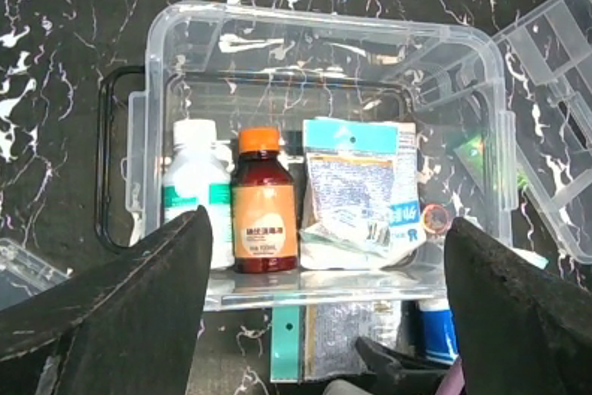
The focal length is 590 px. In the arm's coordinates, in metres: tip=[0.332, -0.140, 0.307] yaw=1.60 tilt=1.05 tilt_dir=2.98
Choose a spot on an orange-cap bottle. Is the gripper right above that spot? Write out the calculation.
Orange-cap bottle: at (263, 195)
Going straight down, the gripper lands at: (206, 236)
Error right in the picture ≈ 0.032 m
Error up in the picture ≈ 0.027 m
Picture right, in the arm's axes = (cos(yaw), sin(yaw)) = (cos(1.60), sin(1.60)) = (-0.029, 1.000)
Picture up, in the arm's axes = (-sin(yaw), cos(yaw)) = (-1.000, -0.029)
Move = error right * picture right + error up * picture up = 0.032 * (-0.029, 1.000) + 0.027 * (-1.000, -0.029) = (-0.028, 0.031) m
Goal = tip + move = (0.332, -0.140) + (-0.028, 0.031) = (0.304, -0.109) m
Length of the move = sqrt((-0.028)^2 + 0.031^2) = 0.042 m
Lined up (within 0.02 m)? 0.042 >= 0.02, so no
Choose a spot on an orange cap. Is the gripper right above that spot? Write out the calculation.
Orange cap: at (260, 138)
Going straight down, the gripper lands at: (206, 236)
Error right in the picture ≈ 0.030 m
Error up in the picture ≈ 0.067 m
Picture right, in the arm's axes = (cos(yaw), sin(yaw)) = (cos(1.60), sin(1.60)) = (-0.029, 1.000)
Picture up, in the arm's axes = (-sin(yaw), cos(yaw)) = (-1.000, -0.029)
Move = error right * picture right + error up * picture up = 0.030 * (-0.029, 1.000) + 0.067 * (-1.000, -0.029) = (-0.068, 0.028) m
Goal = tip + move = (0.332, -0.140) + (-0.068, 0.028) = (0.264, -0.112) m
Length of the move = sqrt((-0.068)^2 + 0.028^2) = 0.074 m
Lined up (within 0.02 m)? 0.074 >= 0.02, so no
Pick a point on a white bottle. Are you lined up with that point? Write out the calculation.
White bottle: at (198, 178)
Going straight down, the gripper lands at: (206, 236)
Error right in the picture ≈ -0.012 m
Error up in the picture ≈ 0.036 m
Picture right, in the arm's axes = (cos(yaw), sin(yaw)) = (cos(1.60), sin(1.60)) = (-0.029, 1.000)
Picture up, in the arm's axes = (-sin(yaw), cos(yaw)) = (-1.000, -0.029)
Move = error right * picture right + error up * picture up = -0.012 * (-0.029, 1.000) + 0.036 * (-1.000, -0.029) = (-0.036, -0.013) m
Goal = tip + move = (0.332, -0.140) + (-0.036, -0.013) = (0.296, -0.153) m
Length of the move = sqrt((-0.036)^2 + (-0.013)^2) = 0.038 m
Lined up (within 0.02 m)? 0.038 >= 0.02, so no
